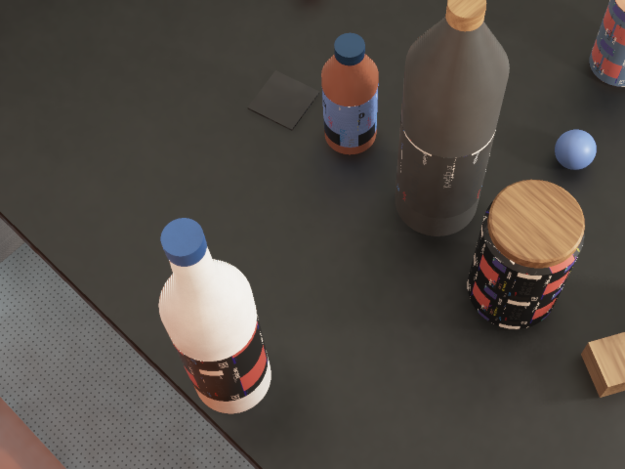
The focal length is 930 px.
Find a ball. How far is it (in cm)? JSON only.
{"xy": [575, 149], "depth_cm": 97.3}
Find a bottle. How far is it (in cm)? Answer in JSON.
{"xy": [350, 96], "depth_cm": 93.2}
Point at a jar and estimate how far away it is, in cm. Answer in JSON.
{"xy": [524, 253], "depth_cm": 79.5}
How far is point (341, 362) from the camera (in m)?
0.918
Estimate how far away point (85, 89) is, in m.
1.083
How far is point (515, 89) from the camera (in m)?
1.058
